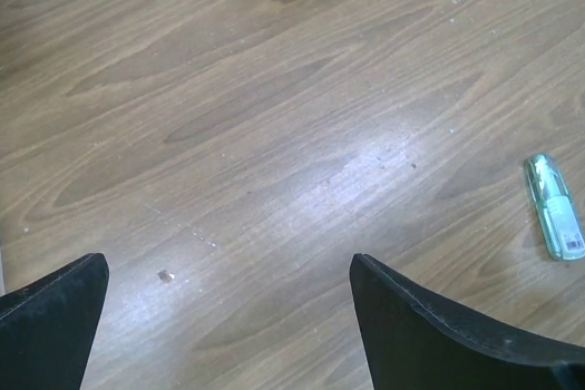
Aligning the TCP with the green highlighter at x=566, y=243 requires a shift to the right.
